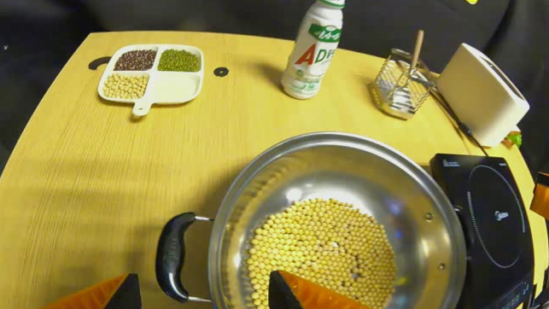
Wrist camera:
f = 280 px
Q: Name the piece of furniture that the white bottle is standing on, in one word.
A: Table
Q: Roughly how much farther back than the steel pot at <338, 243> is the white bottle at <313, 47>?
A: about 69 millimeters
Q: Out of point <154, 127> and the spot at <417, 46>, which is closer in?
A: point <154, 127>
Q: camera to point <173, 287> longer than camera to the table at <82, 182>? Answer yes or no.
A: no
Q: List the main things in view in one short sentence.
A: A large metal pan of yellow beans, a divided white tray of beans, a white bottle, a wire basket, a white toaster-like appliance and a black cooktop are on a wooden table.
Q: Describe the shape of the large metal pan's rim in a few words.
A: Round, like a circle
